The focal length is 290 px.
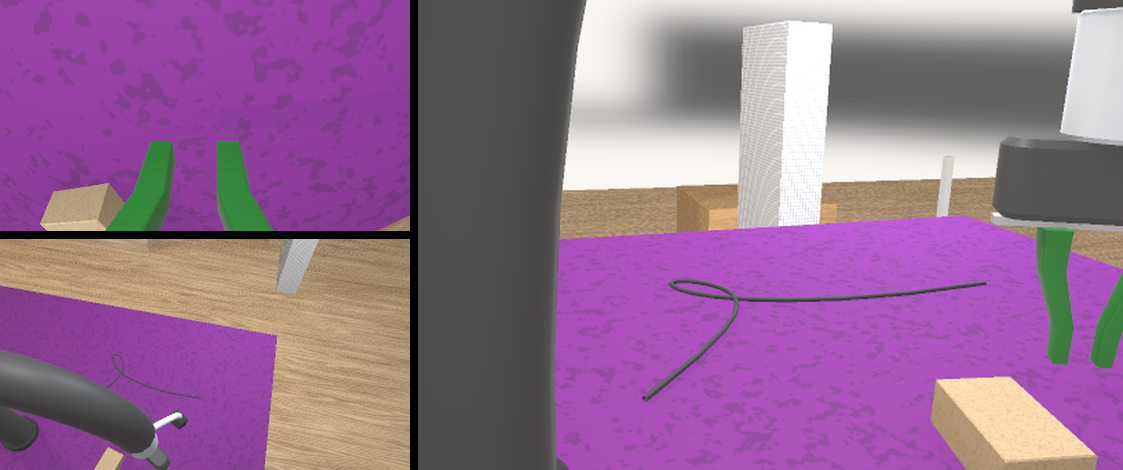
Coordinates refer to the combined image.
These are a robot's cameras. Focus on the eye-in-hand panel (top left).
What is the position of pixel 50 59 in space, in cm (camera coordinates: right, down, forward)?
(-7.1, -2.6, 12.1)

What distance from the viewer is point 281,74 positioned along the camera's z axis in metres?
0.124

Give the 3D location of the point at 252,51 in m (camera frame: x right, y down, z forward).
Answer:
(0.019, -0.026, 0.118)

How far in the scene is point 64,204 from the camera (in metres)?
0.165

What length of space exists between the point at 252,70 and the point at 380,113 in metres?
0.075

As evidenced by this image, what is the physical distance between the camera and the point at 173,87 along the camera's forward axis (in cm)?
12.9

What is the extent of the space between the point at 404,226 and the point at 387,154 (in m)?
2.157

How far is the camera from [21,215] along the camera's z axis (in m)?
0.206

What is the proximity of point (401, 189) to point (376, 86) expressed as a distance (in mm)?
103

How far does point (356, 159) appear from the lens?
0.156 meters

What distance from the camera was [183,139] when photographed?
0.148m

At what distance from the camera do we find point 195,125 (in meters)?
0.142

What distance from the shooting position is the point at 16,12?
0.107m

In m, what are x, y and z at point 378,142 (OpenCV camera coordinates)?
(0.099, 0.016, 0.148)

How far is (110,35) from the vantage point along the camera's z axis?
11.5cm
